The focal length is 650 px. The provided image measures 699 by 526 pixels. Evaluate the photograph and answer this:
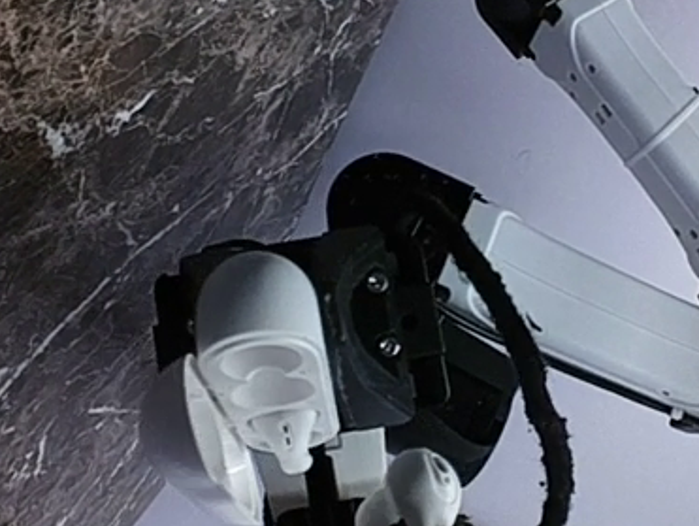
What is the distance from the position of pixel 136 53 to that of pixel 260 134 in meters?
0.204

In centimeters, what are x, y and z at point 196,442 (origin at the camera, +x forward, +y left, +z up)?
(10.1, 2.5, -2.9)

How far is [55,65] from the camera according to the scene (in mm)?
207

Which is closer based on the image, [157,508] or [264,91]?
[264,91]

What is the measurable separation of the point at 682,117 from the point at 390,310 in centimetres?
23.9

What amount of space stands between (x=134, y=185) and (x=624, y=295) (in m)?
0.255

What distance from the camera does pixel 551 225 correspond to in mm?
675

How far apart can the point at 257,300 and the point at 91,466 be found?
0.445 metres

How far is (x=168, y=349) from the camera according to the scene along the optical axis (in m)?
0.215

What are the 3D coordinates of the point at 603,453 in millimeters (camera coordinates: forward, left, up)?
(802, -338, -263)

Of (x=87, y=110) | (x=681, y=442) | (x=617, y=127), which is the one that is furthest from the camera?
(x=681, y=442)

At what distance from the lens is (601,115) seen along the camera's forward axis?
0.356m

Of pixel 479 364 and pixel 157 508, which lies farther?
pixel 157 508

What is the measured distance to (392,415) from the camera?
19.1 cm

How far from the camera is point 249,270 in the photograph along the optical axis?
0.386 feet

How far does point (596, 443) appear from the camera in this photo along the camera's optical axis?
799 mm

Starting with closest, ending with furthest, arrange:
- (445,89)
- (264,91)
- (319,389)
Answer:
(319,389) < (264,91) < (445,89)

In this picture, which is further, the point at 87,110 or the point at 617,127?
the point at 617,127

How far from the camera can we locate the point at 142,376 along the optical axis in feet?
1.621

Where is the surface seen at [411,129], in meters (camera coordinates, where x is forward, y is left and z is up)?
(0.682, -0.066, 0.144)

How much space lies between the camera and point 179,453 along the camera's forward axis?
0.336 feet

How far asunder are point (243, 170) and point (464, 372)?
0.797 ft

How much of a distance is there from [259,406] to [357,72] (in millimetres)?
519
